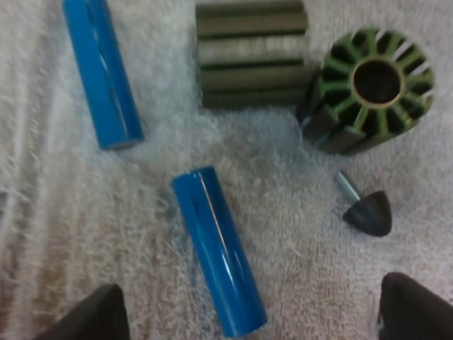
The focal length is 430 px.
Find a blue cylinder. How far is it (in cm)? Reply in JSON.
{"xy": [230, 281], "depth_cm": 16.1}
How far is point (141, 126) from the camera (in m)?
0.18
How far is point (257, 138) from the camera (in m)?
0.18
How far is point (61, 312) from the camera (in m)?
0.17
